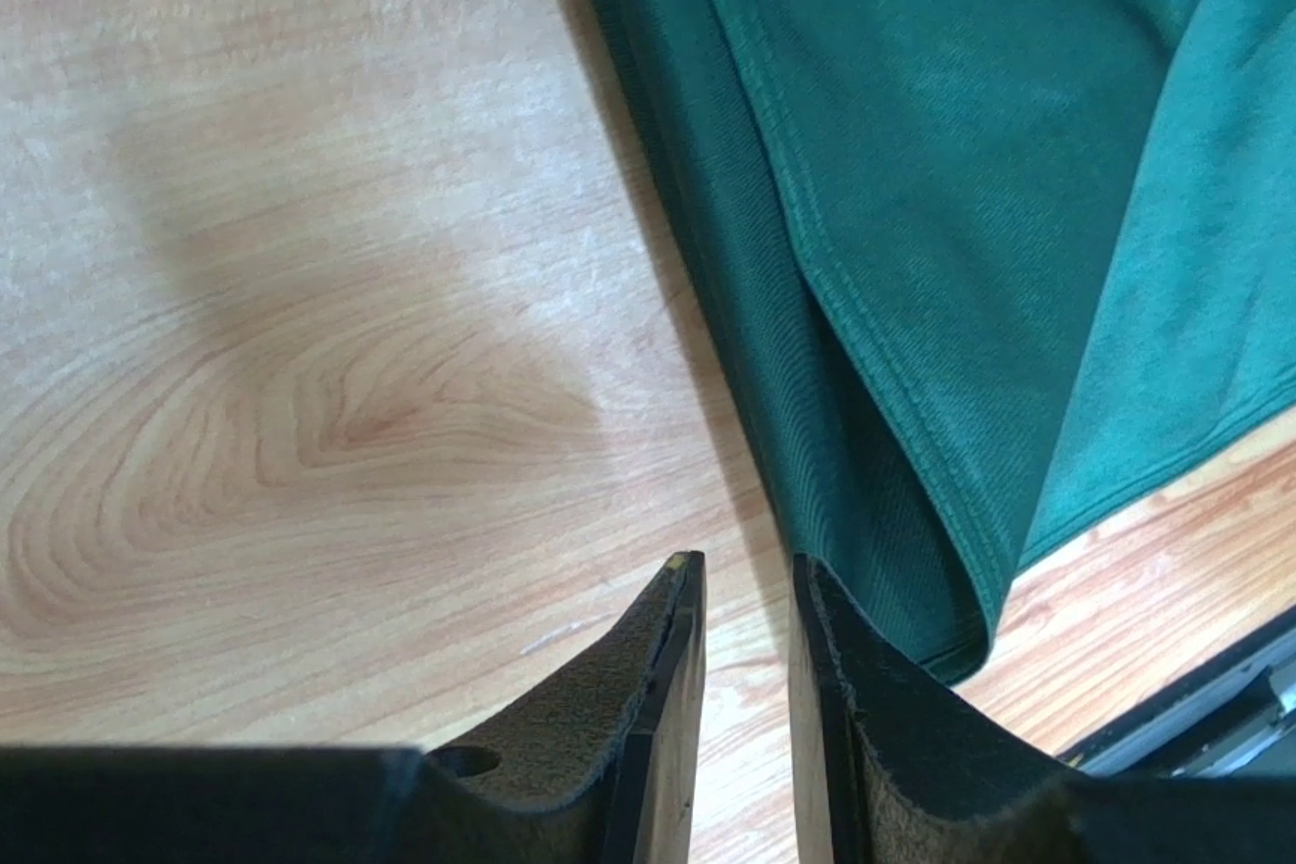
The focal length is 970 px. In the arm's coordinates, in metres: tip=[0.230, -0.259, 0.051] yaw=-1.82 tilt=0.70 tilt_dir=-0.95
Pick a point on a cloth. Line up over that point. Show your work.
Cloth: pixel (1059, 145)
Going straight down, the gripper lands at: (635, 483)
Offset right in the image ≈ 0.097 m
Offset up in the image ≈ 0.062 m
Image right, in the arm's axes = (cos(yaw), sin(yaw)) = (cos(-1.82), sin(-1.82)) = (-0.247, -0.969)
Image up, in the arm's axes = (-sin(yaw), cos(yaw)) = (0.969, -0.247)
Move = offset right × image right + offset up × image up = 0.097 × (-0.247, -0.969) + 0.062 × (0.969, -0.247) = (0.036, -0.109) m
New position = tip + move = (0.230, -0.259) + (0.036, -0.109) = (0.266, -0.368) m
Length of the move = √(0.036² + (-0.109)²) = 0.115 m
Lined up before the move (within 0.02 m)? 0.115 ≥ 0.02, so no
